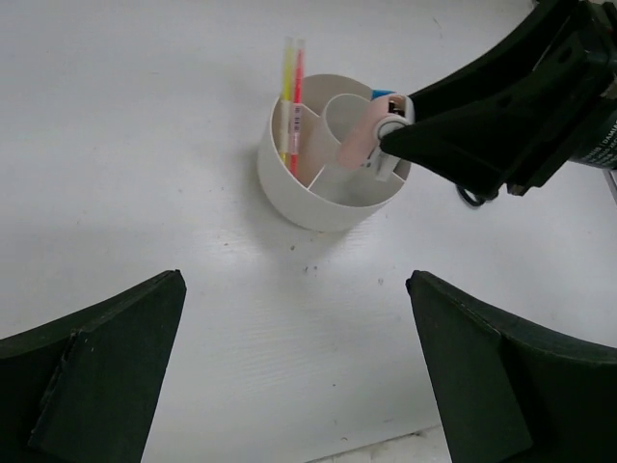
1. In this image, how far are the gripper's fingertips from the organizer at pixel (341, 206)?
203 millimeters away.
